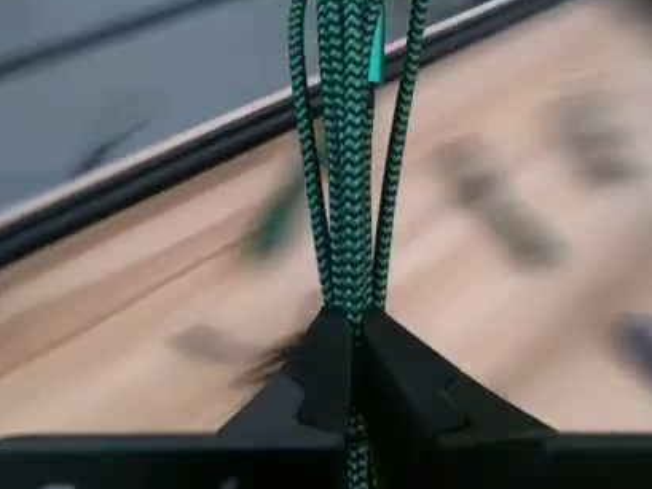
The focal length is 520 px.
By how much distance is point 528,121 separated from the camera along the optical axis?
510 mm

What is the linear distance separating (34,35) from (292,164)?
1.279 meters

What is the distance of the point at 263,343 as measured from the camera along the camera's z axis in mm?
352

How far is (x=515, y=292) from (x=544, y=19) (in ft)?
1.174

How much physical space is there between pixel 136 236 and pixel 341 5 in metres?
0.307

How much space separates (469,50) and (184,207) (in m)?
0.347

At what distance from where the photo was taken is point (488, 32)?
1.825 feet

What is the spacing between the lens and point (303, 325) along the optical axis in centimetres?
36.4

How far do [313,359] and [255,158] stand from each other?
35.6 centimetres

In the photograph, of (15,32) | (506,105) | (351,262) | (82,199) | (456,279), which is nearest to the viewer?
(351,262)

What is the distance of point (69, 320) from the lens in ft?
1.089

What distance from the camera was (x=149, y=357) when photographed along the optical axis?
33.2cm

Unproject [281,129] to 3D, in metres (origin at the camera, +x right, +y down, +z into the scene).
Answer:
(-0.038, -0.096, 0.434)

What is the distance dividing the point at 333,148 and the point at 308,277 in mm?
285

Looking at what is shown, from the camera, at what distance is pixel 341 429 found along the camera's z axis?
61 millimetres

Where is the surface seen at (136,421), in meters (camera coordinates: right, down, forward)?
(-0.117, 0.109, 0.313)

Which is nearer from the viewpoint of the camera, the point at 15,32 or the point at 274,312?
the point at 274,312

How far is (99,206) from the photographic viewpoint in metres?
0.362

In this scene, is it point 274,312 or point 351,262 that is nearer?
point 351,262

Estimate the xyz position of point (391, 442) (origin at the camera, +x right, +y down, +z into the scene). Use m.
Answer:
(0.010, 0.030, 0.078)

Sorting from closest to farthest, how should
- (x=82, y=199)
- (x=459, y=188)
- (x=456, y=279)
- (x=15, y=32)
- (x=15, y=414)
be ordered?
(x=15, y=414) < (x=82, y=199) < (x=456, y=279) < (x=459, y=188) < (x=15, y=32)

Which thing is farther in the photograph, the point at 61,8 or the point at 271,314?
the point at 61,8

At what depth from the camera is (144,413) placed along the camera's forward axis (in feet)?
1.038
